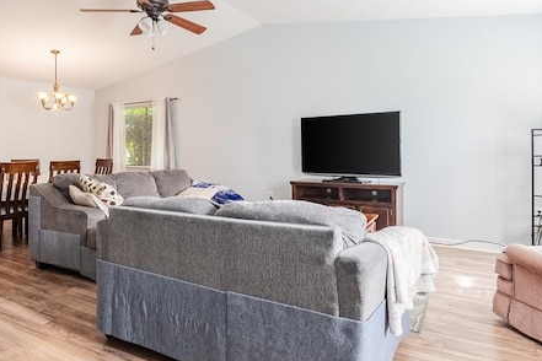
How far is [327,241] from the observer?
152 centimetres

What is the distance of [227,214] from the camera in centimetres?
181

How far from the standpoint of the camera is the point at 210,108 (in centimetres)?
582

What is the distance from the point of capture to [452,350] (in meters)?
2.27

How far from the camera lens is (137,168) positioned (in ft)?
21.9

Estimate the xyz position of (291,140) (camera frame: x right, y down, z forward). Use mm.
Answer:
(272, -563, 5292)

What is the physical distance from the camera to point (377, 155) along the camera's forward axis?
15.3 ft

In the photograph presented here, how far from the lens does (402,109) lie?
470cm

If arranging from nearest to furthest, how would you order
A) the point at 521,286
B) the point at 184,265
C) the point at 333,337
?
1. the point at 333,337
2. the point at 184,265
3. the point at 521,286

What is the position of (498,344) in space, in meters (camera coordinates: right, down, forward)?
(1.26, 0.91, 2.36)

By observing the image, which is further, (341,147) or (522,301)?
(341,147)

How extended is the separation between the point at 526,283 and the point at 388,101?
110 inches

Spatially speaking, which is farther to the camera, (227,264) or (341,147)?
(341,147)

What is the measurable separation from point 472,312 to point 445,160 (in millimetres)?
2196

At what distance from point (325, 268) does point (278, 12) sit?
4.02m

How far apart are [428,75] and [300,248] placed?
3.75 meters

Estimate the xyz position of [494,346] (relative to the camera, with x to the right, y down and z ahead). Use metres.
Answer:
(1.23, 0.92, 2.33)

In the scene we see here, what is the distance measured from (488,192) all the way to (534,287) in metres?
2.28

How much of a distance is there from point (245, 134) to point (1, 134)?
392cm

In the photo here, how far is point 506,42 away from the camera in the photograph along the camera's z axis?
13.8 feet

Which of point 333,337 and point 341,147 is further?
point 341,147

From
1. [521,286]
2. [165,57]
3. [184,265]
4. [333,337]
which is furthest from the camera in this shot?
[165,57]

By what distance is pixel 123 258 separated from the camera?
204cm
